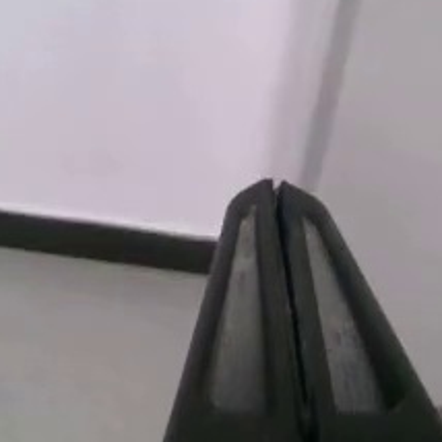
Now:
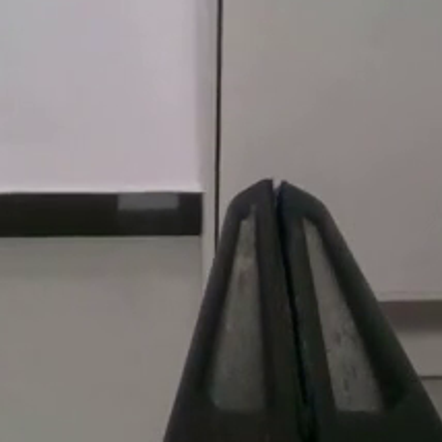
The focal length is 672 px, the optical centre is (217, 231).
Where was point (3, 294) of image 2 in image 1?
[62, 317]
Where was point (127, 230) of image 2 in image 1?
[185, 269]
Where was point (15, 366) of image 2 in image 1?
[65, 395]
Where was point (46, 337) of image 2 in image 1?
[97, 369]
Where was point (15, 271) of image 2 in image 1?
[76, 295]
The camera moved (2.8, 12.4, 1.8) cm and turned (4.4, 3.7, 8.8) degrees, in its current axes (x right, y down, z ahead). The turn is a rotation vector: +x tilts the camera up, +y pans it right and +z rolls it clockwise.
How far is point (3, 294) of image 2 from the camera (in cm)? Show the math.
Same point in image 1: (62, 317)
Lens distortion: small
Corrected for the turn = (62, 317) rotated by (-4.4, -3.7, -8.8) degrees = (33, 399)
Disparity in y = 399 - 294 = 105 px
Pixels from centre = 399 - 231 = 168 px
Depth = (focal length × move down - pixels from centre × move ahead) / disparity = (672 × 12.4 - 168 × 1.8) / 105 = (8332.8 - 302.4) / 105 = 8030.4 / 105 = 76.5 cm
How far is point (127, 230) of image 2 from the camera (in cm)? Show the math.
Same point in image 1: (185, 269)
Lens distortion: small
Corrected for the turn = (185, 269) rotated by (-4.4, -3.7, -8.8) degrees = (151, 329)
Disparity in y = 329 - 230 = 99 px
Pixels from centre = 329 - 231 = 98 px
Depth = (focal length × move down - pixels from centre × move ahead) / disparity = (672 × 12.4 - 98 × 1.8) / 99 = (8332.8 - 176.4) / 99 = 8156.4 / 99 = 82.4 cm
